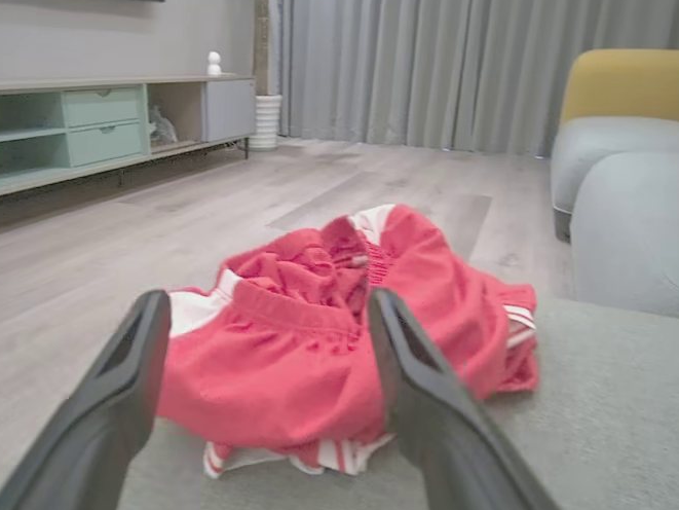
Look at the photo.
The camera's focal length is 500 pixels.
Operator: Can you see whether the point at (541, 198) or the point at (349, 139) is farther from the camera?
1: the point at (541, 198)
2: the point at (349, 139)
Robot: 2
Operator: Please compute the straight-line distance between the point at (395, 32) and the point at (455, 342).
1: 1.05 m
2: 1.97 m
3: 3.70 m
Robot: 3
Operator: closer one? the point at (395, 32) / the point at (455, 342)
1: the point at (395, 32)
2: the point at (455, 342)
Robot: 2
